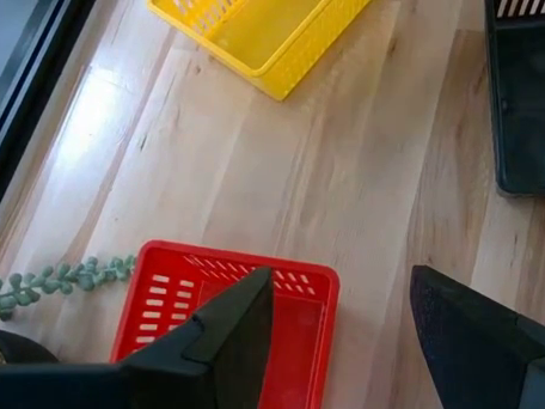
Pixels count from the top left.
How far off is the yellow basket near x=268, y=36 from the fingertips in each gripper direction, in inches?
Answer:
Left 1.8 inches / up 3.4 inches / forward 9.6 inches.
